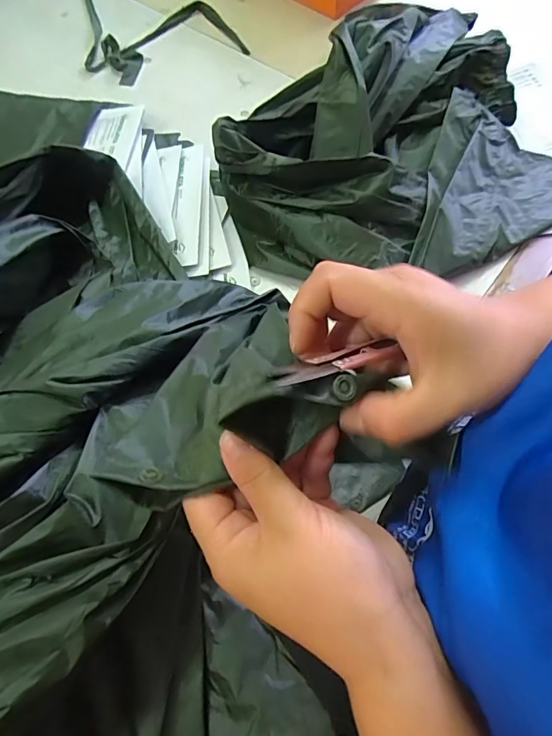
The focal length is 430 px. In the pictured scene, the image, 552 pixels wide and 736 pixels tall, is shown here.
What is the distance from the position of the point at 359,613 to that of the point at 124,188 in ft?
1.799

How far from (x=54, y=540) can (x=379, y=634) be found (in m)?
0.230

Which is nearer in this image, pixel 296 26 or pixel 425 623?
pixel 425 623

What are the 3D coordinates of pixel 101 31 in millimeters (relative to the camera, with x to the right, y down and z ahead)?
(-308, -595, 761)

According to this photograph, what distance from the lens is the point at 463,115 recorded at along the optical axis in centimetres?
59.4

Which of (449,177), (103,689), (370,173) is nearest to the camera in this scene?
(103,689)

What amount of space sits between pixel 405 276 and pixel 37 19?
0.952 metres

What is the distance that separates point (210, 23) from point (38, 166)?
0.502 meters

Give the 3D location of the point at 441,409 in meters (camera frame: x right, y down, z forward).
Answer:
(0.072, 0.018, 0.186)

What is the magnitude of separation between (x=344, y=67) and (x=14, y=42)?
60.0 centimetres

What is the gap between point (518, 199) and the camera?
602 mm

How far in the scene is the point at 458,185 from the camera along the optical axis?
55.7 cm

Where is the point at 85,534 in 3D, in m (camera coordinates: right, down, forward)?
(-0.132, 0.115, 0.298)

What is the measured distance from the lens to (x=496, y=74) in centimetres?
62.5

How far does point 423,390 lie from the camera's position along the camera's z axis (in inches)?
7.32

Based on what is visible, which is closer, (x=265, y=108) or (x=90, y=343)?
(x=90, y=343)

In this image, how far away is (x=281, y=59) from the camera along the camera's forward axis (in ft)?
2.539

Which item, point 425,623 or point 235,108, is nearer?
point 425,623

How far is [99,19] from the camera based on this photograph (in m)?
0.768

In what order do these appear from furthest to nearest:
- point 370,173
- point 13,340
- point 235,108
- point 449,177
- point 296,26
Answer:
1. point 296,26
2. point 235,108
3. point 449,177
4. point 370,173
5. point 13,340

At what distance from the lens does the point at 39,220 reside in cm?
48.3

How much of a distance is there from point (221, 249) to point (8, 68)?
0.532 m

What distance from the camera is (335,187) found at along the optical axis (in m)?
0.520
